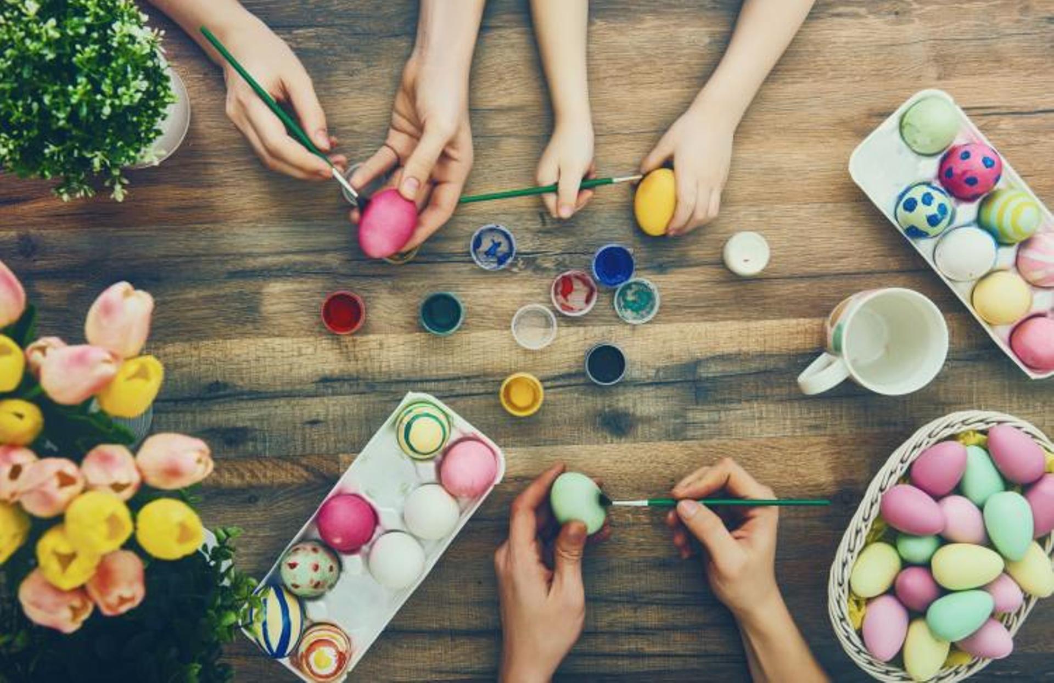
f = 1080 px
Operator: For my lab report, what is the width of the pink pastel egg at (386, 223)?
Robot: 1.6 inches
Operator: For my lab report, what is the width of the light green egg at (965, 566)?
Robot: 1.4 inches
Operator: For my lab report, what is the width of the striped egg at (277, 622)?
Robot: 1.6 inches
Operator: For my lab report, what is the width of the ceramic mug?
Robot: 3.4 inches
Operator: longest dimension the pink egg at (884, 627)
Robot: 2.0 inches
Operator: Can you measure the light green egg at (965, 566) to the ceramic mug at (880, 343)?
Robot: 7.4 inches
